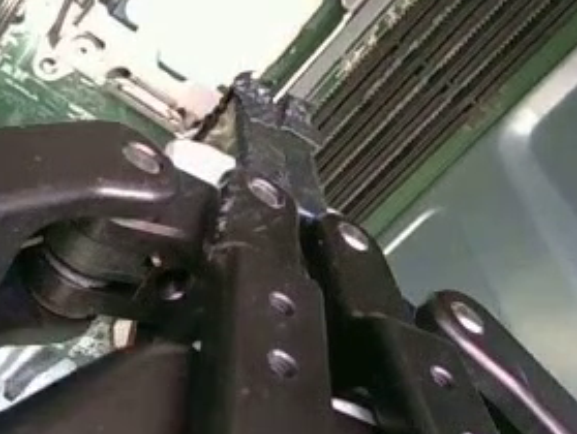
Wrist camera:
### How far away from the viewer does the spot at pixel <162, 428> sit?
8 cm

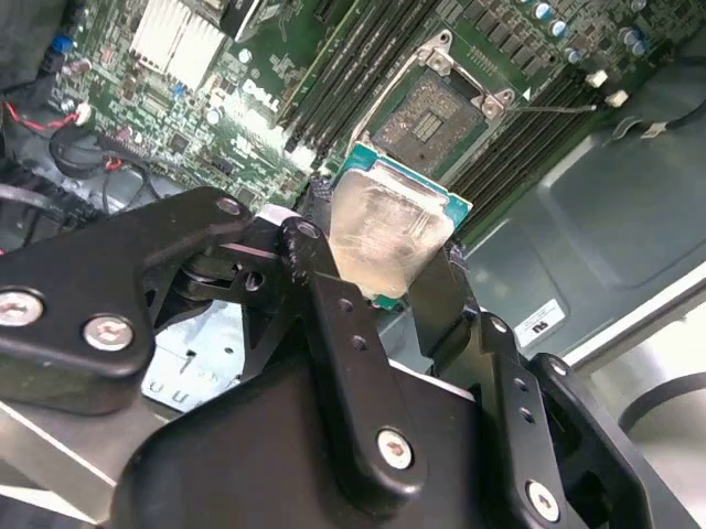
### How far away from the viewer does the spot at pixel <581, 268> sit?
24 cm

